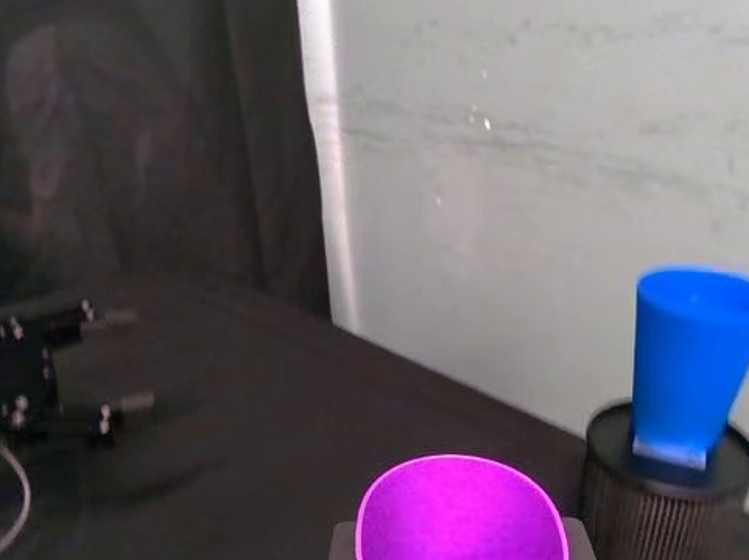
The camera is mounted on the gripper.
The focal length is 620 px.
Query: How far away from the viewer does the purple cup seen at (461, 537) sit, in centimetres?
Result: 17.2 centimetres
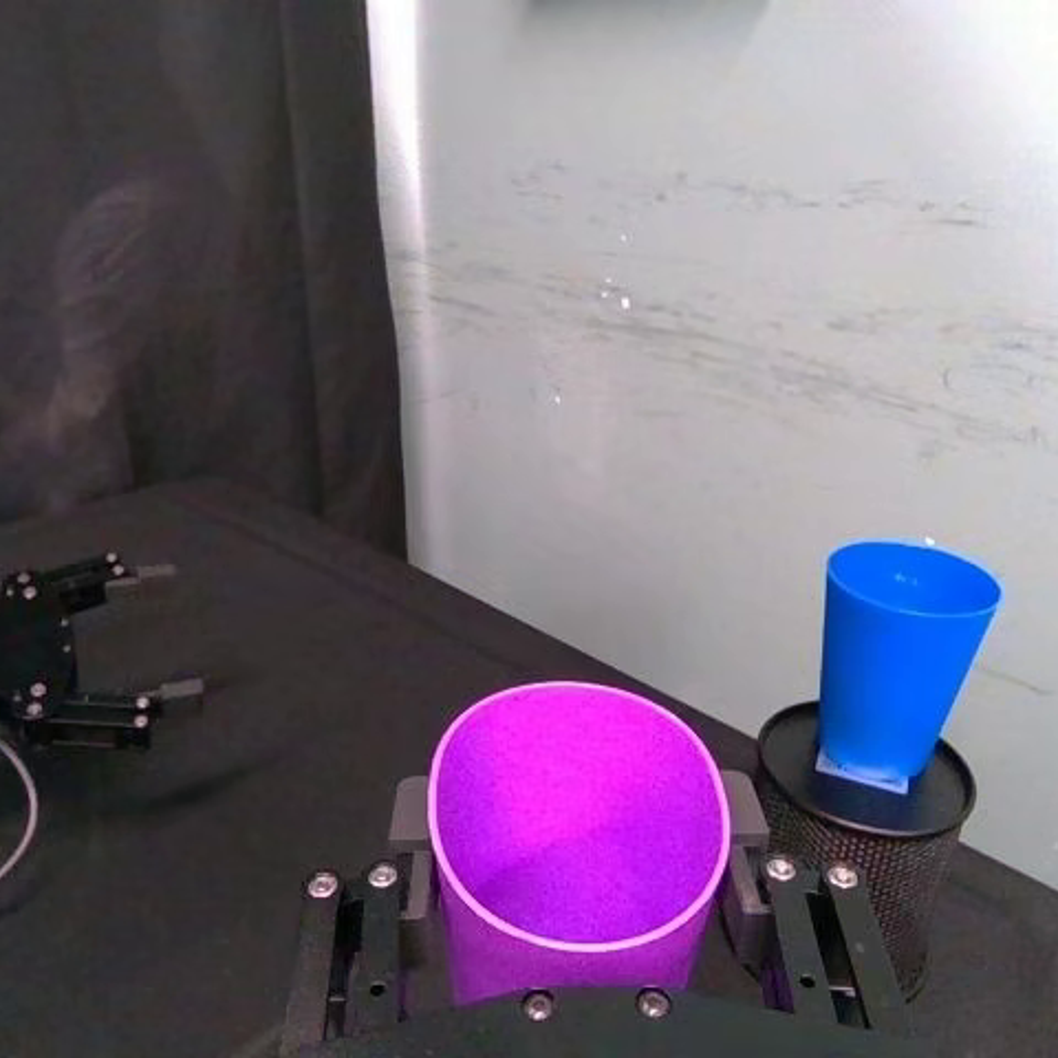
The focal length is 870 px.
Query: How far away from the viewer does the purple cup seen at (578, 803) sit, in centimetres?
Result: 17.2 centimetres
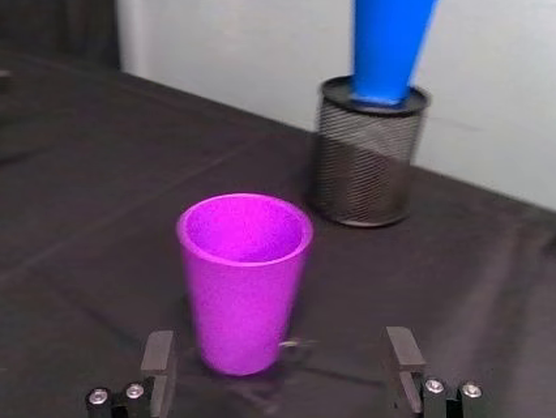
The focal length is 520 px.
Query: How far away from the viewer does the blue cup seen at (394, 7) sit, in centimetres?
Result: 35.1 centimetres
